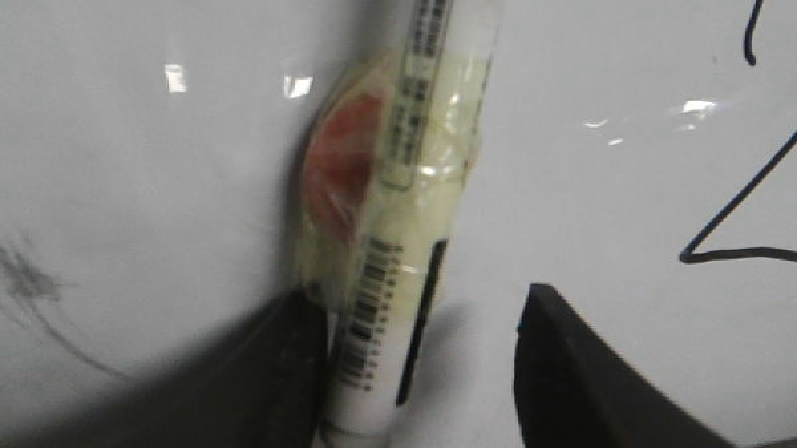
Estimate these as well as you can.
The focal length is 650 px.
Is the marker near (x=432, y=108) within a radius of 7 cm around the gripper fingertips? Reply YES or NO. YES.
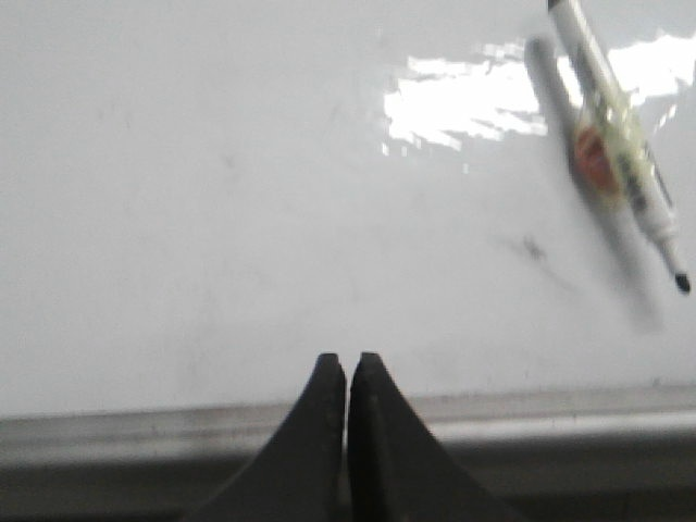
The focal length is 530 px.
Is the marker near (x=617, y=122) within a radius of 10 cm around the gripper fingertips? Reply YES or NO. NO.
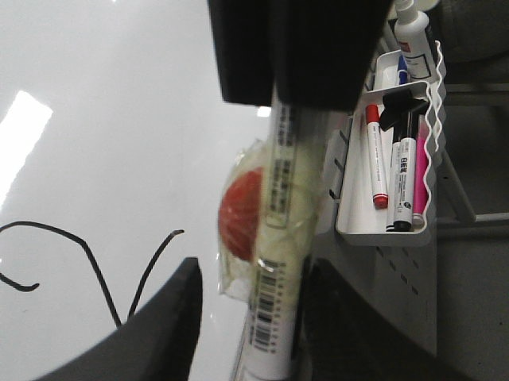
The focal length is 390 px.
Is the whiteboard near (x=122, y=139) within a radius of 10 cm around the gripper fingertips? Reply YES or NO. NO.
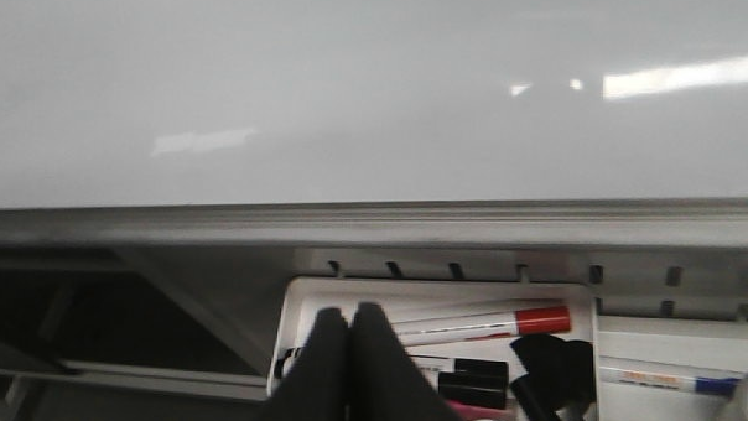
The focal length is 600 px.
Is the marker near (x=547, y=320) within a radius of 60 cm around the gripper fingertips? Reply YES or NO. YES.
